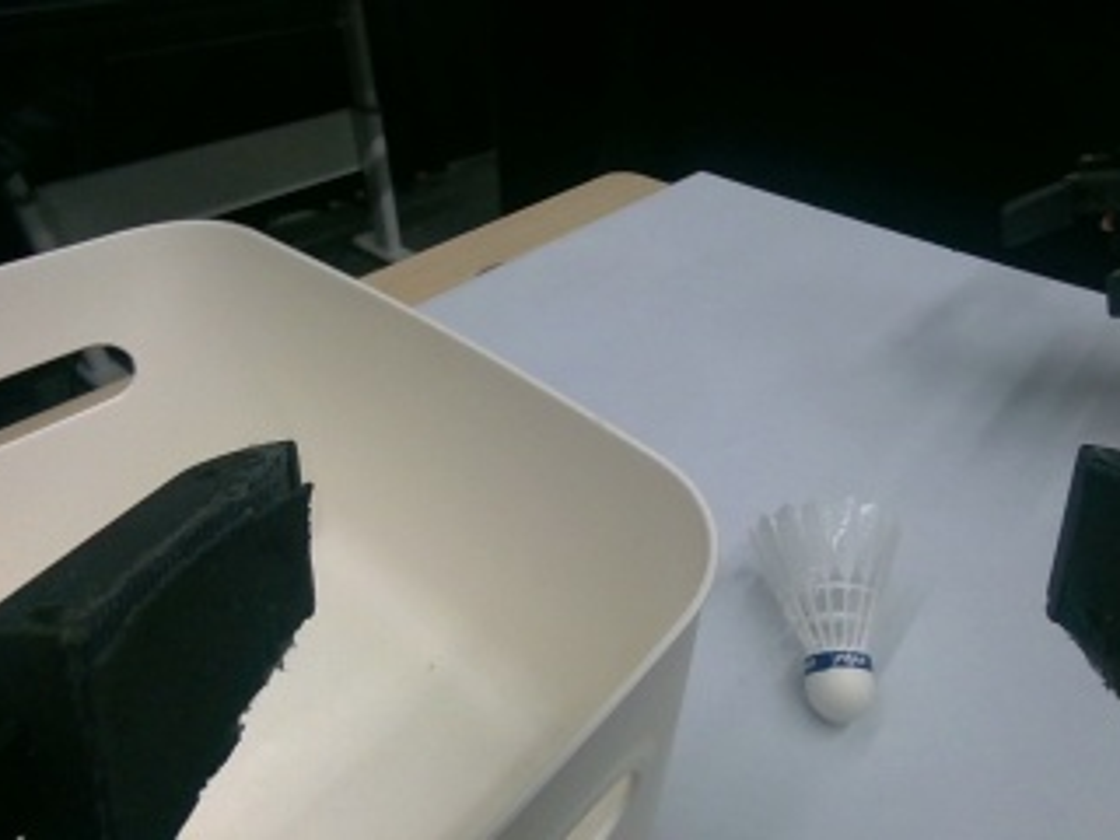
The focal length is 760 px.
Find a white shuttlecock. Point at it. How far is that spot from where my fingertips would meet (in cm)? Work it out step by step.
Where the fingertips would meet: pixel (677, 470), depth ≈ 11.4 cm
White shuttlecock: pixel (827, 540), depth ≈ 30.2 cm
Ahead = object depth - fingertip depth = 30.2 - 11.4 = 18.8 cm
Right of the fingertips ≈ 7.6 cm
Down from the fingertips ≈ 4.0 cm
Total distance = √(ahead² + right² + down²) = √(18.8² + 7.6² + 4.0²) = 20.7 cm
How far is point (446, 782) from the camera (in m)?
0.267
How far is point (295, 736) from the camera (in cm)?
27.8
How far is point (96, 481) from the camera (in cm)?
29.9
